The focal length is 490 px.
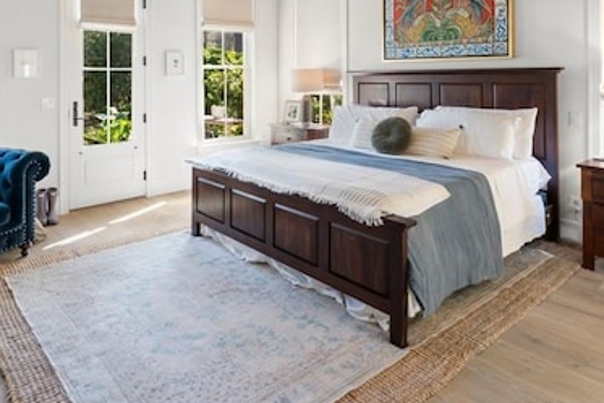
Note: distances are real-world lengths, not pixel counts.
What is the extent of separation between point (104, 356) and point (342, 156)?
2.23 meters

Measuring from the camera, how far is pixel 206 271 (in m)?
3.48

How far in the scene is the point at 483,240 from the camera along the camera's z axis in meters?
3.15

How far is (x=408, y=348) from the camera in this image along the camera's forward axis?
2.59 meters

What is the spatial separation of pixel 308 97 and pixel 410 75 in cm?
160

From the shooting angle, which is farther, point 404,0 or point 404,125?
point 404,0

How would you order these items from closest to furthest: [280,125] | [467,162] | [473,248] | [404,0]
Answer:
[473,248], [467,162], [404,0], [280,125]

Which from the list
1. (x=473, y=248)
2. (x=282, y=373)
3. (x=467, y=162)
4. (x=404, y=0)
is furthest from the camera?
(x=404, y=0)

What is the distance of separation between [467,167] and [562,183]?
128cm

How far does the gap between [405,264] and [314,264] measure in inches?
25.9

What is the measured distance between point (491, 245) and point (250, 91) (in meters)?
4.02

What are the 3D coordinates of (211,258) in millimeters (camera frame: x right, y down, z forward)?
(-693, 416, 3715)

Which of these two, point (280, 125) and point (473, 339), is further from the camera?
point (280, 125)

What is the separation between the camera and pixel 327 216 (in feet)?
9.54

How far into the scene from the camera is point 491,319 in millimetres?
2914

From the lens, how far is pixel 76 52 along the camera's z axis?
4.67 metres

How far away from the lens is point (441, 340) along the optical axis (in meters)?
2.68

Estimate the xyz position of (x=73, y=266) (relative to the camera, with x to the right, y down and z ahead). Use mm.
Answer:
(-1660, 462, 3494)

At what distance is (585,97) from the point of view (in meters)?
4.01

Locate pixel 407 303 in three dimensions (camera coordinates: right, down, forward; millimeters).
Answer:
(522, 502, 2600)

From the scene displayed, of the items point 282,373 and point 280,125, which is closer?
point 282,373

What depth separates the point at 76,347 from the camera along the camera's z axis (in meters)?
2.49

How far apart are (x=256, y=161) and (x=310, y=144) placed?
3.02 ft
